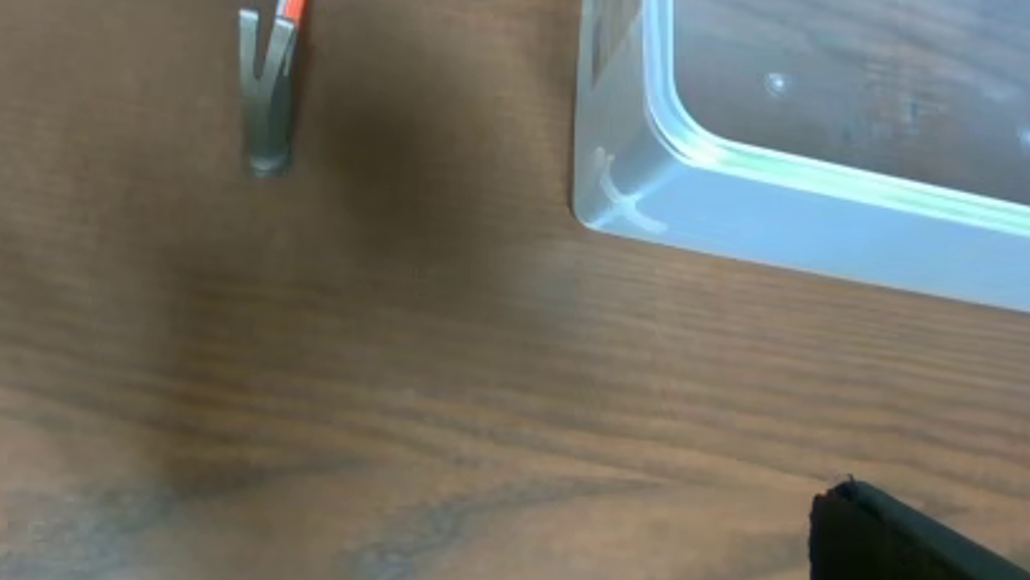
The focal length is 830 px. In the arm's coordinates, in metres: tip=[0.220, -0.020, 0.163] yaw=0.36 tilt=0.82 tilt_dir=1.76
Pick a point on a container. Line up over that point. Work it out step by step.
Container: at (899, 79)
Where the gripper would land: (312, 521)
Error right in the picture: about 0.240 m
Error up in the picture: about 0.180 m
Picture right, in the arm's axes = (cos(yaw), sin(yaw)) = (cos(0.36), sin(0.36)) = (0.936, 0.352)
Picture up, in the arm's axes = (-sin(yaw), cos(yaw)) = (-0.352, 0.936)
Move = error right * picture right + error up * picture up = 0.240 * (0.936, 0.352) + 0.180 * (-0.352, 0.936) = (0.161, 0.253) m
Target = tip + move = (0.220, -0.020) + (0.161, 0.253) = (0.381, 0.233) m
Length of the move = sqrt(0.161^2 + 0.253^2) = 0.300 m
Lined up to begin with (within 0.02 m)? 0.300 >= 0.02, so no
